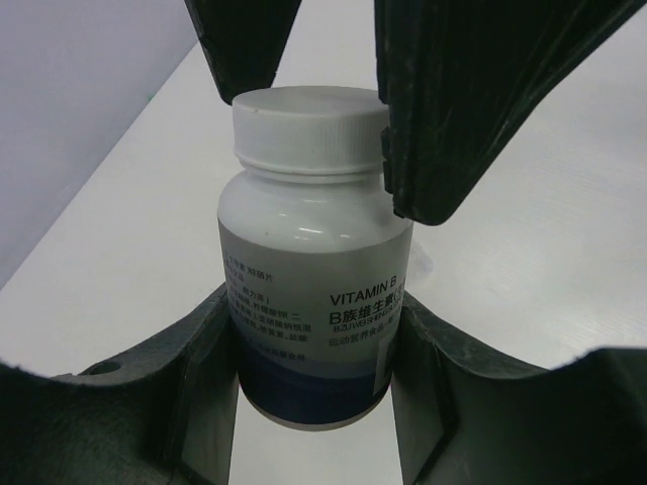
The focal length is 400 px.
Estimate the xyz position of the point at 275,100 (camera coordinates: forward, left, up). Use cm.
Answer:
(8.6, 1.1, 3.1)

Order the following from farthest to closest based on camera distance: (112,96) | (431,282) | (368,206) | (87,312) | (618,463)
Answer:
(112,96), (87,312), (431,282), (368,206), (618,463)

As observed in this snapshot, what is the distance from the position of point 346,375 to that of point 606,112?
48.6 cm

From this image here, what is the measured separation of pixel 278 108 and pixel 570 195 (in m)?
0.423

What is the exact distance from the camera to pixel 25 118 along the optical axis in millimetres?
502

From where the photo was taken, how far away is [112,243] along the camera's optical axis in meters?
0.529

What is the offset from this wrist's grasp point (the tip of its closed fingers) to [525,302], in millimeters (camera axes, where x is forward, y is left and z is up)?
(230, -197, -38)

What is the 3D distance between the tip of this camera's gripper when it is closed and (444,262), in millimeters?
293

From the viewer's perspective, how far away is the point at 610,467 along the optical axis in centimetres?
3.7

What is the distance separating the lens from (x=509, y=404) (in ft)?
0.162

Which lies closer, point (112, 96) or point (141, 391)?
point (141, 391)

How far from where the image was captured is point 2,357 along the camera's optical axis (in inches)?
19.79

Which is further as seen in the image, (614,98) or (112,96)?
(112,96)

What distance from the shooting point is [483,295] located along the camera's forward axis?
0.391 meters

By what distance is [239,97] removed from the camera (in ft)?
0.291

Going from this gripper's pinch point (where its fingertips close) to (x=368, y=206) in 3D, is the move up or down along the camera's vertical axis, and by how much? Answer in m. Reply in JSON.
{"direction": "up", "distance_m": 0.026}

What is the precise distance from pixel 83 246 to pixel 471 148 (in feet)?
1.947

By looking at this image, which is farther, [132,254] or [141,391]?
[132,254]

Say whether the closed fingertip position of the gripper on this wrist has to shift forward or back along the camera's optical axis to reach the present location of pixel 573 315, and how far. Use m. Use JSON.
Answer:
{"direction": "forward", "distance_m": 0.216}

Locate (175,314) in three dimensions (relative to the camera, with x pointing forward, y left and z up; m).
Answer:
(0.464, 0.175, -0.082)

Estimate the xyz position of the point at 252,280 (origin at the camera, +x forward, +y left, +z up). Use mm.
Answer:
(90, 16, -8)

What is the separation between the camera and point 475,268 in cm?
40.3

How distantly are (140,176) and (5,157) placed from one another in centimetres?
15.7

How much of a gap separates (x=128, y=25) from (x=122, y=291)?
381 mm

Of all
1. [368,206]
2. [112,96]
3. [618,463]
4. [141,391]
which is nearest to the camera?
[618,463]

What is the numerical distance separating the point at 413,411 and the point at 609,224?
1.291ft

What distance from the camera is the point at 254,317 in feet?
0.314
